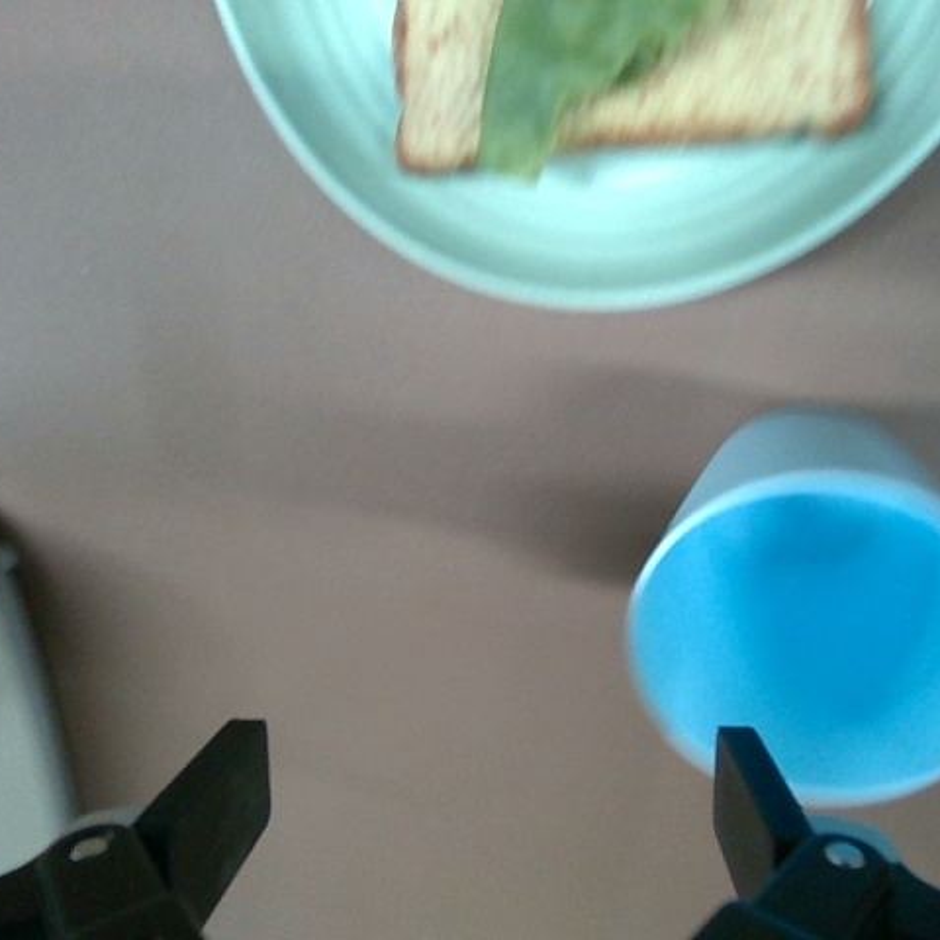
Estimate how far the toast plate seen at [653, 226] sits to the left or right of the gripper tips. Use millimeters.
right: 40 mm
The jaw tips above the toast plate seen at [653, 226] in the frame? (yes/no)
no
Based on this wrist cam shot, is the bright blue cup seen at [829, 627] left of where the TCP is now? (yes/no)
no
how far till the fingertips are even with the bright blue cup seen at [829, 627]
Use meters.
approx. 0.052 m
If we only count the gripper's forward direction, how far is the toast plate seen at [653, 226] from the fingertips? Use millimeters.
approx. 47 mm
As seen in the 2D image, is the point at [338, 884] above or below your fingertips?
below
